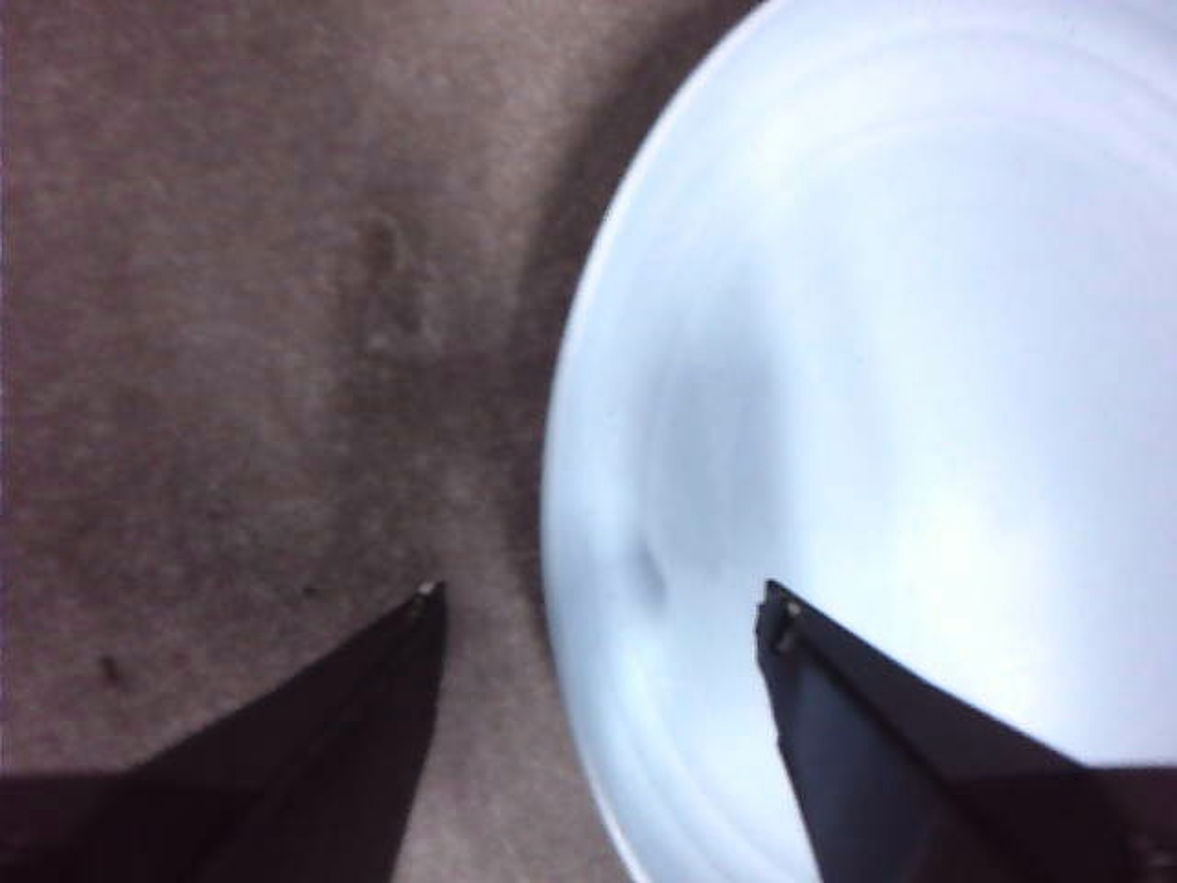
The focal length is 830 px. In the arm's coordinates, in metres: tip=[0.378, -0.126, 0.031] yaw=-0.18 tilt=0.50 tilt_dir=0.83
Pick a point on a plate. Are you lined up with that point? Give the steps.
Plate: pixel (883, 368)
Going straight down, the gripper lands at: (583, 628)
Gap right in the picture ≈ 0.059 m
Gap up in the picture ≈ 0.045 m
Picture right, in the arm's axes = (cos(yaw), sin(yaw)) = (cos(-0.18), sin(-0.18)) = (0.984, -0.179)
Picture up, in the arm's axes = (-sin(yaw), cos(yaw)) = (0.179, 0.984)
Move = gap right × picture right + gap up × picture up = 0.059 × (0.984, -0.179) + 0.045 × (0.179, 0.984) = (0.066, 0.034) m
Goal = tip + move = (0.378, -0.126) + (0.066, 0.034) = (0.444, -0.092) m
Length of the move = √(0.066² + 0.034²) = 0.074 m
Lined up (within 0.02 m)? 0.074 ≥ 0.02, so no
